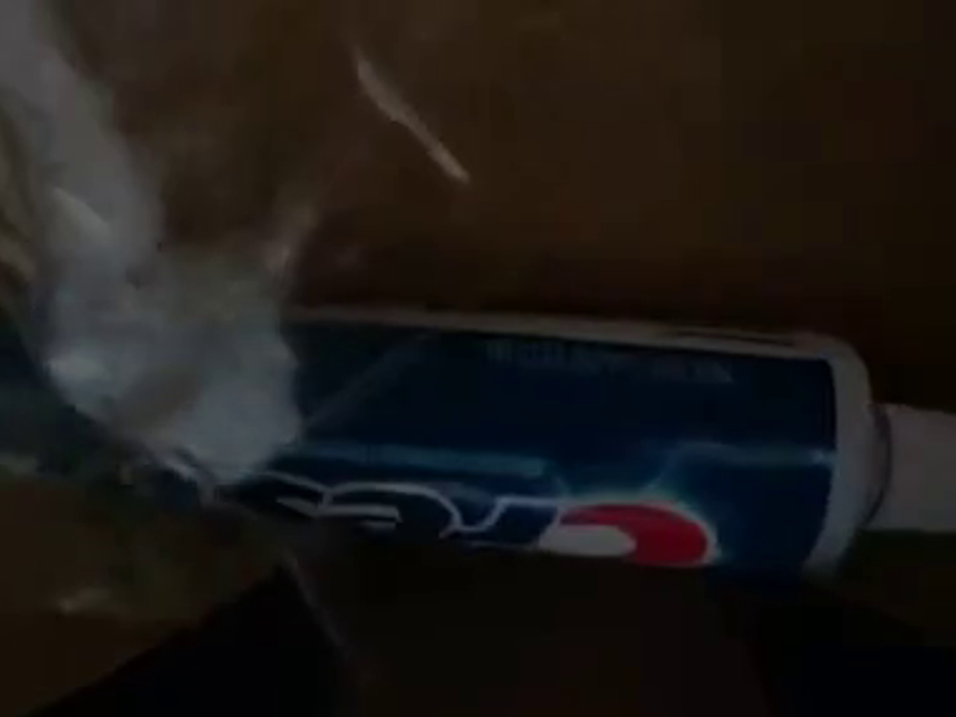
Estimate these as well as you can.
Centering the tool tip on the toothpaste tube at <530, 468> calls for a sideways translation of 6 millimeters left.
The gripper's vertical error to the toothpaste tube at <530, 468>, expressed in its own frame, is 24 millimeters up.
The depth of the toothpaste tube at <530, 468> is 87 millimeters.
